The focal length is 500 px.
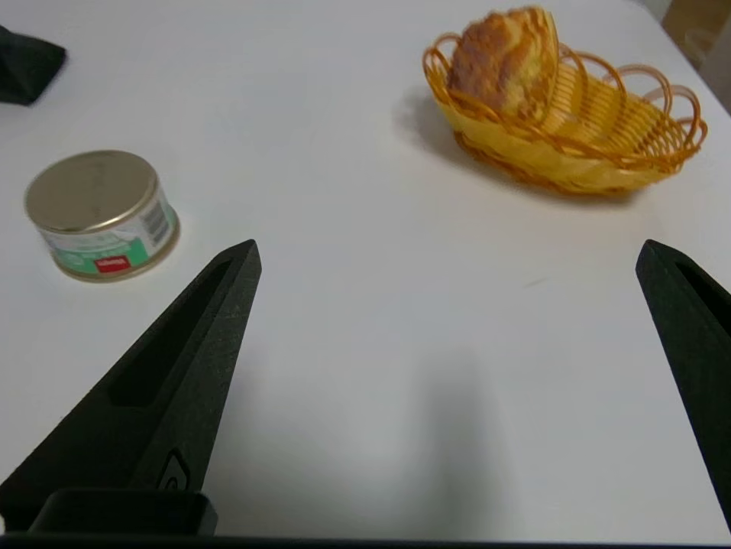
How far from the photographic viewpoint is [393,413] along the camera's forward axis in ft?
0.734

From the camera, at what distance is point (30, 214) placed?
0.248m

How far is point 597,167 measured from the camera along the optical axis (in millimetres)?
281

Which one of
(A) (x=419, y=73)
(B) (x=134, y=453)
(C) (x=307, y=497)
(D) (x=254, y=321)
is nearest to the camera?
(B) (x=134, y=453)

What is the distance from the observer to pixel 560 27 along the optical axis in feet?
1.563

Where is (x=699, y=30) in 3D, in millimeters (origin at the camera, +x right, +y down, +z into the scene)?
(1361, -997, 1909)

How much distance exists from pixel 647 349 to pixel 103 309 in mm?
279

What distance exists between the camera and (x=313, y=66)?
16.23 inches

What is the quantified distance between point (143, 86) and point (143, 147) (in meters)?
0.074

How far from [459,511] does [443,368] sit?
0.065m

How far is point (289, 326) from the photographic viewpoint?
0.253 metres

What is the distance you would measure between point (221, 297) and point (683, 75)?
19.53 inches

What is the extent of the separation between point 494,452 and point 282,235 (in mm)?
166

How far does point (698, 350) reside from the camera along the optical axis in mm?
86

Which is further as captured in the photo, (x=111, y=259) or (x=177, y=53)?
(x=177, y=53)

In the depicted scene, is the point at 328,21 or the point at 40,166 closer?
the point at 40,166

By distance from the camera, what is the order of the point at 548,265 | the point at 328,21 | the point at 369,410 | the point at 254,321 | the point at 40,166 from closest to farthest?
the point at 369,410 → the point at 254,321 → the point at 548,265 → the point at 40,166 → the point at 328,21

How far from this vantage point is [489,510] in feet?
0.647

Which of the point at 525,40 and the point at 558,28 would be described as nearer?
the point at 525,40

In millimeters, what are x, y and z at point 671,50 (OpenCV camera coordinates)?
(297, -218, 456)

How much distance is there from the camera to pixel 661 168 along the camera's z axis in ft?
0.904

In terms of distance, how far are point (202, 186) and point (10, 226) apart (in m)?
0.105

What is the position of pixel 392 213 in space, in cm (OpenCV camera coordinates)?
(1.7, -3.7, 30.6)
